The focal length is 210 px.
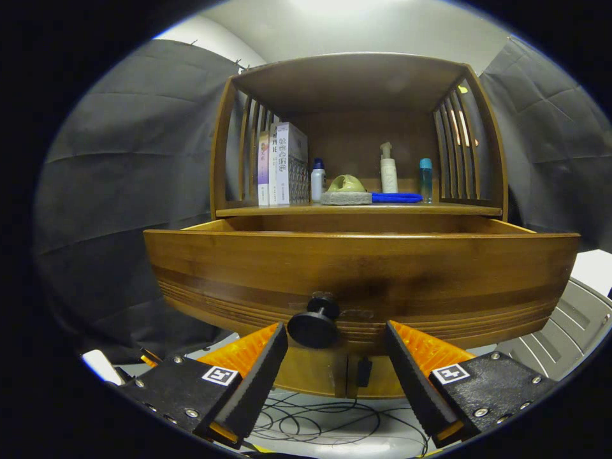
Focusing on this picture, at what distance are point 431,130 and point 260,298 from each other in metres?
0.729

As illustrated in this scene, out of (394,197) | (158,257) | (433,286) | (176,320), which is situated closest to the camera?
(433,286)

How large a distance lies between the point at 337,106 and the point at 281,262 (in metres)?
0.644

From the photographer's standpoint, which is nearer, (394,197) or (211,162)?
(211,162)

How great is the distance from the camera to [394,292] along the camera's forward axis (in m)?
0.140

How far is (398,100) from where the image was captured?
47.2 cm

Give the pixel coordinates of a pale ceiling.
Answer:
[359,26]

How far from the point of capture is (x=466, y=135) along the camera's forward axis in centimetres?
34.2

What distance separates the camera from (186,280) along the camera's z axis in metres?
0.222

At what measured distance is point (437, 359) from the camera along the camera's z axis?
0.229ft

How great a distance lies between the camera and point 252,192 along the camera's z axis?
0.528m

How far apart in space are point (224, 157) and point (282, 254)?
0.343m

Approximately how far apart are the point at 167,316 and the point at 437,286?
1093 millimetres

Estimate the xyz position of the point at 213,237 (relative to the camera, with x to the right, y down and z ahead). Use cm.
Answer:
(-8.9, 0.8, 18.5)

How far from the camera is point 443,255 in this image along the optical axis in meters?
0.122

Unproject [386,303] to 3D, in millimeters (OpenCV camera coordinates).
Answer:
(61, 67, 144)

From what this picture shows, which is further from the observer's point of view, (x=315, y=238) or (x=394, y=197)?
(x=394, y=197)

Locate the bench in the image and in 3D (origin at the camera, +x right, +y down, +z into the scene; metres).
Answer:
(359, 209), at (0.081, -0.036, 0.310)

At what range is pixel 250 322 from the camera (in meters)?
0.200
